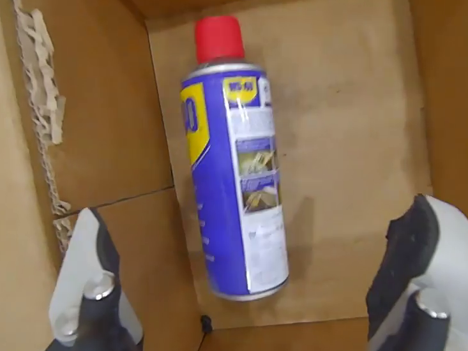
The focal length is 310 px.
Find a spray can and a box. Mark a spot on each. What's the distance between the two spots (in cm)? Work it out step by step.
Spray can: at (225, 96), depth ~ 19.1 cm
Box: at (432, 30), depth ~ 20.9 cm
Gap across the image ~ 15.9 cm
Depth gap = 20.9 - 19.1 = 1.8 cm
Total distance = sqrt(gap across the image**2 + depth gap**2) = sqrt(15.9**2 + 1.8**2) = 16.0 cm
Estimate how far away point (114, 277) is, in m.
0.09
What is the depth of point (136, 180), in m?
0.20
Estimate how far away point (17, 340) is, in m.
0.13
